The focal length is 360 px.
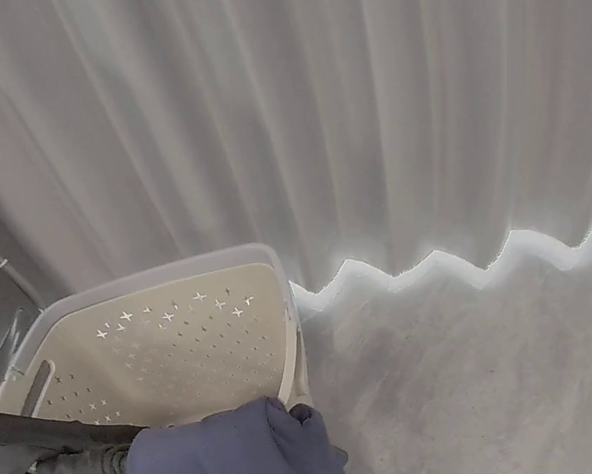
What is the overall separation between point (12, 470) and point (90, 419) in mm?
227

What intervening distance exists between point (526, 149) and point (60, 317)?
85.9 cm

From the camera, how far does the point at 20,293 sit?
630 millimetres

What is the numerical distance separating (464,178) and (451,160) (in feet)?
0.15

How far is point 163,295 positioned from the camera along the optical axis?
461 millimetres

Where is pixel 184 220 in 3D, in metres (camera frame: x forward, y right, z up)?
(0.801, -0.248, 0.042)

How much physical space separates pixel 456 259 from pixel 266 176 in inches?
18.95

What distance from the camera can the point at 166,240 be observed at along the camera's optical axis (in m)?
0.86

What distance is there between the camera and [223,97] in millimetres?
653

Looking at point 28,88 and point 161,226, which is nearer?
point 28,88

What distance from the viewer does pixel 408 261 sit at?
822 millimetres

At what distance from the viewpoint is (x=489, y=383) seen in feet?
1.89

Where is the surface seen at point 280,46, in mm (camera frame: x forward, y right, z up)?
(572, -19, 306)

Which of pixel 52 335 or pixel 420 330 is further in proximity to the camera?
pixel 420 330

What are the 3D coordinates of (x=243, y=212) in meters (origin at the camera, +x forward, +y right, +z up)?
(0.768, -0.108, 0.053)

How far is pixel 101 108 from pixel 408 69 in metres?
0.57

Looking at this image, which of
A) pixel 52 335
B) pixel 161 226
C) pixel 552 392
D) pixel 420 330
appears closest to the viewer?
pixel 52 335

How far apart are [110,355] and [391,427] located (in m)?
0.49

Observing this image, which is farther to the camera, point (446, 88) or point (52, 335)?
point (446, 88)

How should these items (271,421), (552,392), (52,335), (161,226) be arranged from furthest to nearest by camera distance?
(161,226), (552,392), (52,335), (271,421)

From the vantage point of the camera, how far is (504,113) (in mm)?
594

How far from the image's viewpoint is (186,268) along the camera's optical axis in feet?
1.46

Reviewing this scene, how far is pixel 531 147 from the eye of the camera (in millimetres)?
665
